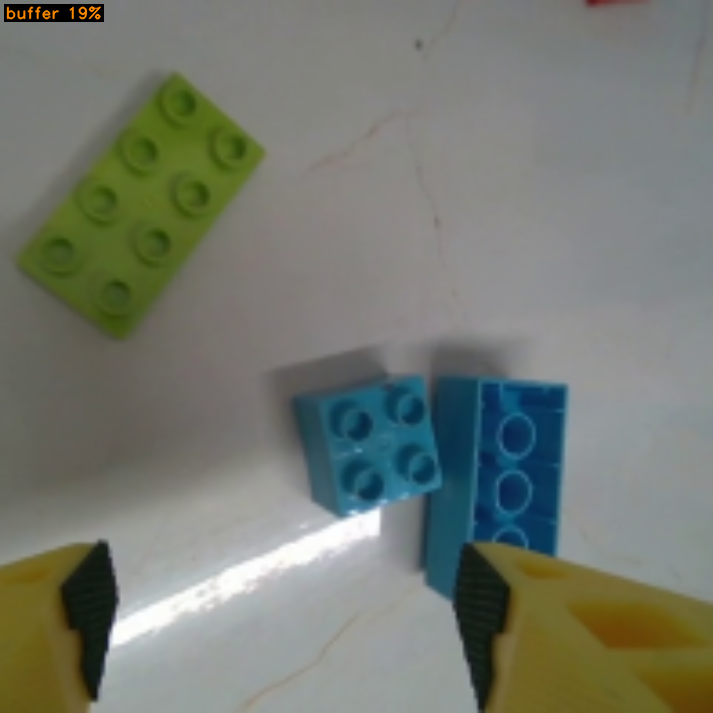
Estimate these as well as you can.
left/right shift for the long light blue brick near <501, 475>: right 6.1 cm
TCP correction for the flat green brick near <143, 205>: left 3.4 cm, up 4.3 cm
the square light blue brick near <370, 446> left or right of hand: right
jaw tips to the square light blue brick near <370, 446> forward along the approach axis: 5.8 cm
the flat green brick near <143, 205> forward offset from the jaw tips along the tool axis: 7.7 cm
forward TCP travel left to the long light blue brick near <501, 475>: 6.3 cm
